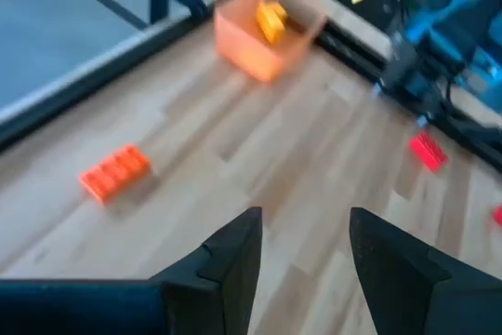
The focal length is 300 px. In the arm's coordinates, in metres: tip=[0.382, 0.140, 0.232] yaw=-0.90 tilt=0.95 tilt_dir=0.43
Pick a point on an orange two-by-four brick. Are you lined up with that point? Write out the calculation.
Orange two-by-four brick: pixel (124, 167)
Going straight down, the gripper lands at: (218, 311)
Offset right in the picture ≈ -0.121 m
Offset up in the picture ≈ 0.134 m
Picture right, in the arm's axes = (cos(yaw), sin(yaw)) = (cos(-0.90), sin(-0.90)) = (0.622, -0.783)
Picture up, in the arm's axes = (-sin(yaw), cos(yaw)) = (0.783, 0.622)
Move = offset right × picture right + offset up × picture up = -0.121 × (0.622, -0.783) + 0.134 × (0.783, 0.622) = (0.030, 0.178) m
Goal = tip + move = (0.382, 0.140) + (0.030, 0.178) = (0.412, 0.318) m
Distance to move = √(0.030² + 0.178²) = 0.181 m
Lined up (within 0.02 m)? 0.181 ≥ 0.02, so no
